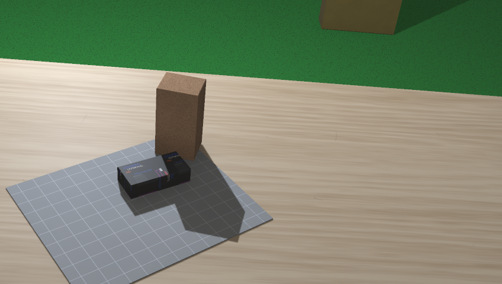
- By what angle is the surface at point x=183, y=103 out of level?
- 90°
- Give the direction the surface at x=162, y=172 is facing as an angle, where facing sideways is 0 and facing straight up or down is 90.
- 89°
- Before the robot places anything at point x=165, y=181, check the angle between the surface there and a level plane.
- 90°
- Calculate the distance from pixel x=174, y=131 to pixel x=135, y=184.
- 0.103 metres
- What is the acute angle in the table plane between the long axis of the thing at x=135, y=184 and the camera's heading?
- 53°
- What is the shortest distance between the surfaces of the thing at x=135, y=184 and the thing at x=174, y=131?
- 0.013 metres
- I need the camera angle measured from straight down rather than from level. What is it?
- 55°
